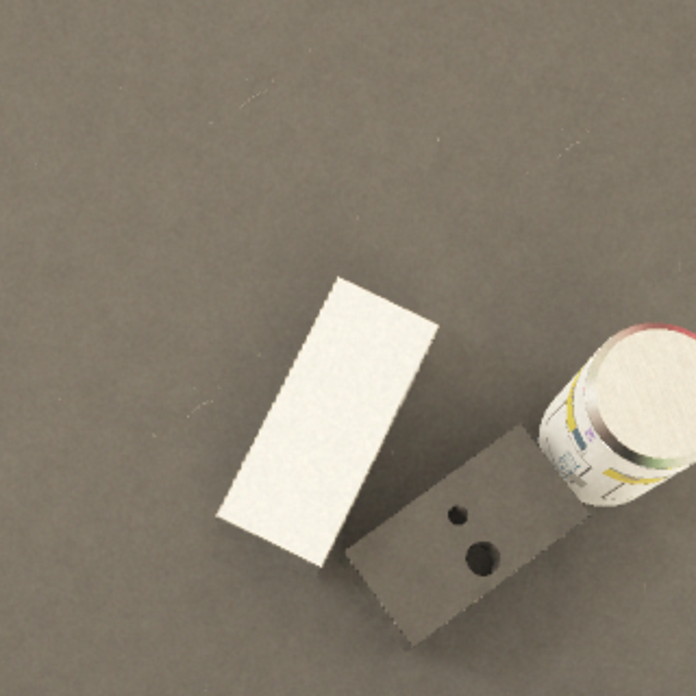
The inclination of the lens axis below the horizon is 75 degrees.
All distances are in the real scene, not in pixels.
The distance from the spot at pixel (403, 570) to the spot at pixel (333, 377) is 10 centimetres.
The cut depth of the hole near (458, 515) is 2 centimetres.
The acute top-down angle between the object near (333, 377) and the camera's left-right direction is 64 degrees.
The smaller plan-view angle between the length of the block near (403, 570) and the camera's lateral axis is 36 degrees.
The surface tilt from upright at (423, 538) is 90 degrees.
